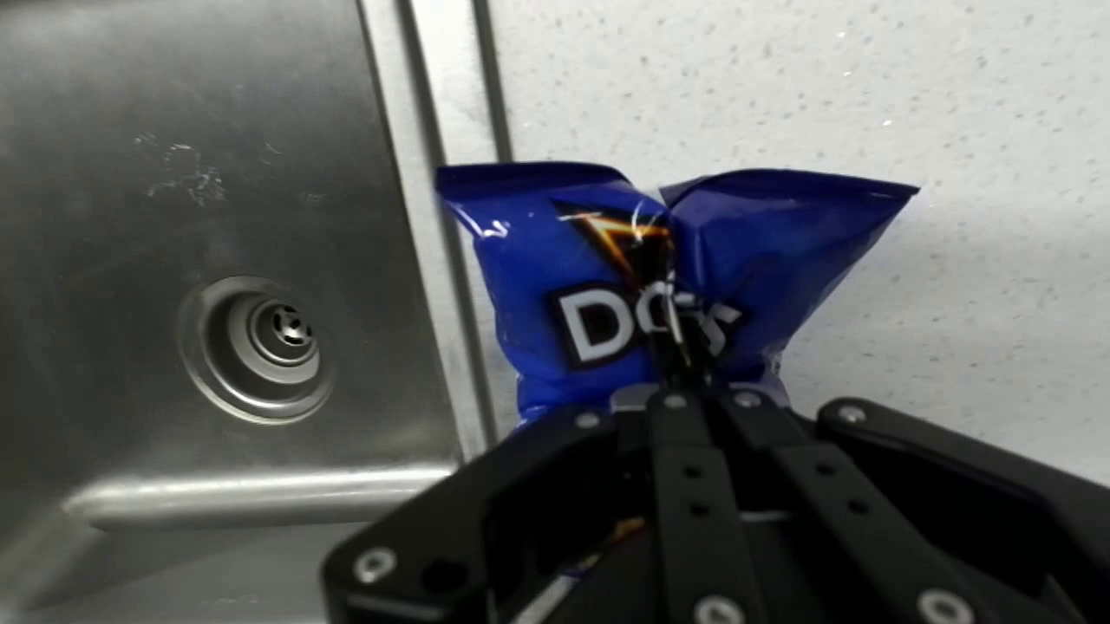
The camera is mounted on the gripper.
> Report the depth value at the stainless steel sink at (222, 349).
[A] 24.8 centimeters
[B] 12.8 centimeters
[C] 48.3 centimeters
[C] 48.3 centimeters
